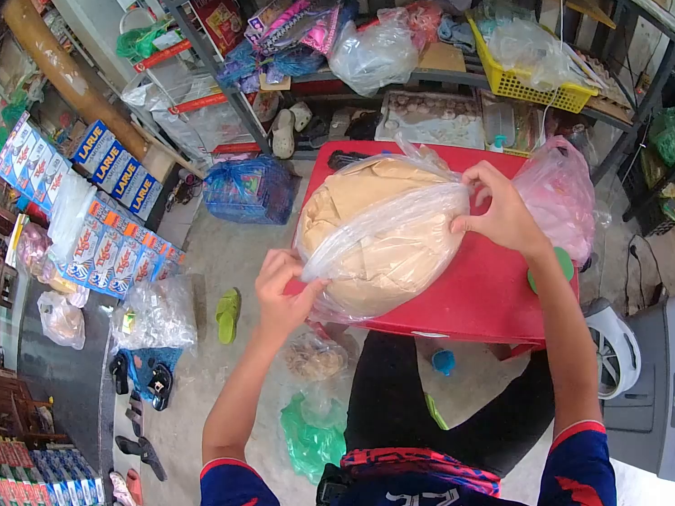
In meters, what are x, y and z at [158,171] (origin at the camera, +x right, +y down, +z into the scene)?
(-1.004, -0.458, 1.279)

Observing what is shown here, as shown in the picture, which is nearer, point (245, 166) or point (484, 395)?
point (484, 395)

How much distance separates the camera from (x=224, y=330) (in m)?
1.041

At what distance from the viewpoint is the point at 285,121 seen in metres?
1.142

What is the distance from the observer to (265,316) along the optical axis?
0.373 metres

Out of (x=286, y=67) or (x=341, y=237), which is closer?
(x=341, y=237)

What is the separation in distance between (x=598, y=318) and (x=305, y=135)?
1303 millimetres

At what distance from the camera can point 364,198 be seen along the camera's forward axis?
1.213 ft

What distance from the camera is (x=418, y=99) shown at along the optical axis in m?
1.052

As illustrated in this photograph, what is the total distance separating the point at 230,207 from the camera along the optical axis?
3.461 ft

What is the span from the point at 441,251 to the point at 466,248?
16.7 cm

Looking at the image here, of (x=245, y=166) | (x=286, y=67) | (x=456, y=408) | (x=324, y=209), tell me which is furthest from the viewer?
(x=245, y=166)

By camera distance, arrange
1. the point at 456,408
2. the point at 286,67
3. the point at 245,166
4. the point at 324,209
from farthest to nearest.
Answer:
the point at 245,166
the point at 456,408
the point at 286,67
the point at 324,209

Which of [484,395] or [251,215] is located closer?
[484,395]

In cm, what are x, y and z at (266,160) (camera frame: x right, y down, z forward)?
(-28.3, -36.7, 104.5)

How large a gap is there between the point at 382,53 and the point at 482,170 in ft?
1.788

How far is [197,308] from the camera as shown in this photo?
111.5 cm

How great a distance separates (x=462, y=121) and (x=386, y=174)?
33.79 inches

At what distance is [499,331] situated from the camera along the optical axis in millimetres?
462

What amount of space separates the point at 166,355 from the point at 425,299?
120.3 centimetres

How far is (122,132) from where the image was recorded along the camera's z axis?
1053 mm

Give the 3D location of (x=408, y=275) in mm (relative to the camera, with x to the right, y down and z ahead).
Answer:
(86, 28, 330)

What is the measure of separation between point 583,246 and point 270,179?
105.8cm
